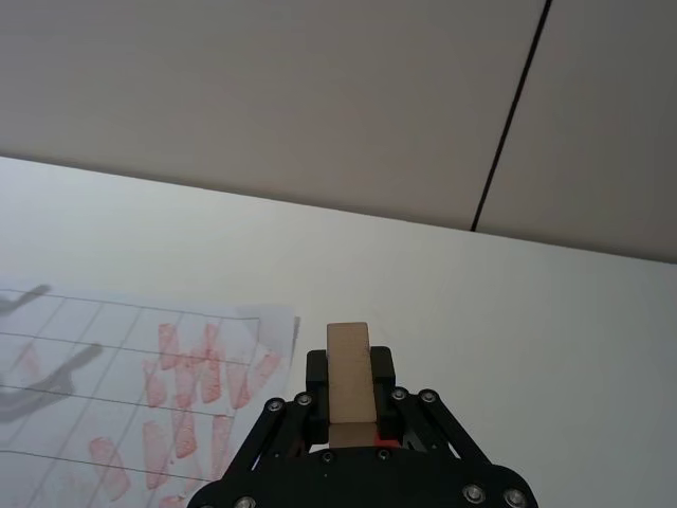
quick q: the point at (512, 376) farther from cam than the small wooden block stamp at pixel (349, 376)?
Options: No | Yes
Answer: Yes
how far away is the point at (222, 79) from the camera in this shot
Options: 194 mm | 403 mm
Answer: 403 mm
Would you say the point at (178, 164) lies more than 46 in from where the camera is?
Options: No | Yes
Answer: No
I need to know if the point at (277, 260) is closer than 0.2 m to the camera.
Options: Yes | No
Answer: No
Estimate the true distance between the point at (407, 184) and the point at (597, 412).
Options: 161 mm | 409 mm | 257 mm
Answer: 257 mm
